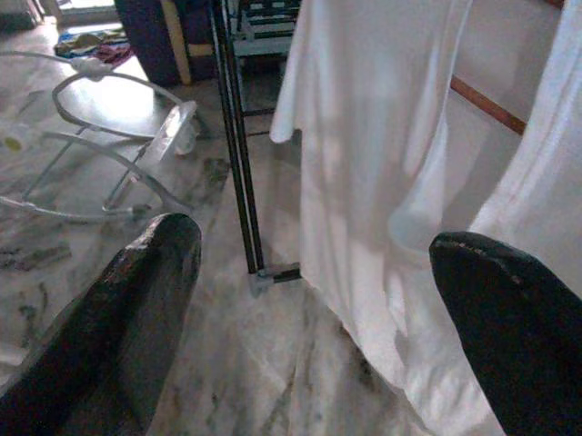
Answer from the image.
The depth of point x=487, y=267 is 0.079 m.
The distance separating point x=190, y=362 and point x=487, y=267 is roughly 0.790 m.
Along the camera's viewing axis, point x=143, y=258 is 0.072 m out.
Depth comparison of point x=336, y=266 and point x=190, y=362: the farther is point x=190, y=362.
